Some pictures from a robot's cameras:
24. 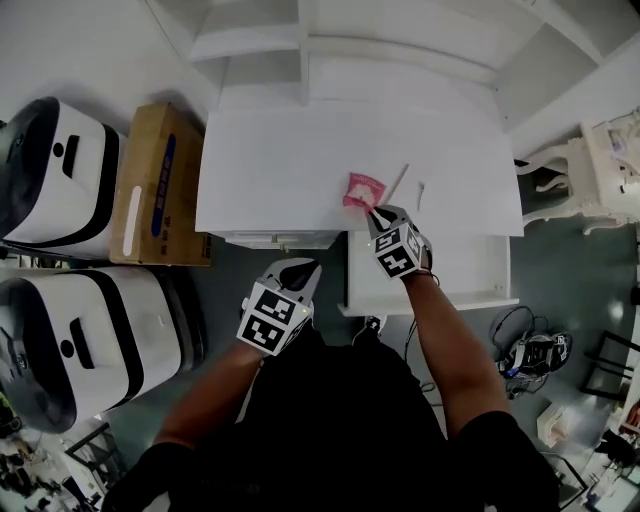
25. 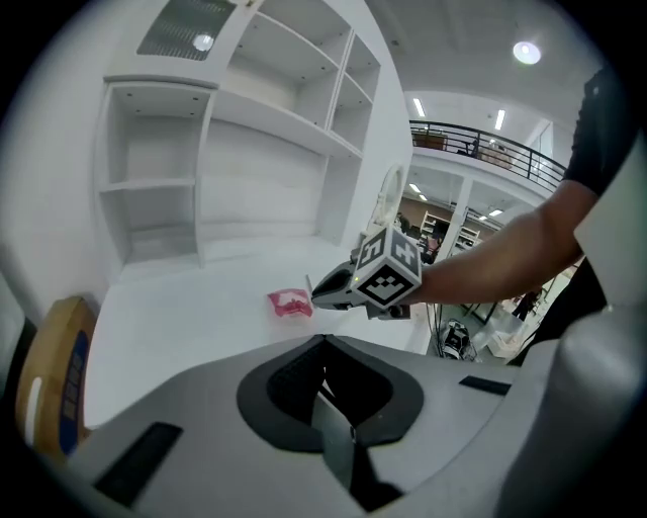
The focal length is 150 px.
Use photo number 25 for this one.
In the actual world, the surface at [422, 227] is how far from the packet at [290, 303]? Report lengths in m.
about 5.70 metres
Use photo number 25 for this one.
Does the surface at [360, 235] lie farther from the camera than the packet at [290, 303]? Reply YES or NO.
YES
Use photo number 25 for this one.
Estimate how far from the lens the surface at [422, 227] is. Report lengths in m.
about 4.65 metres
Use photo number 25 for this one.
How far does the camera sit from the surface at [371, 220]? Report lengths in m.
about 1.62 metres
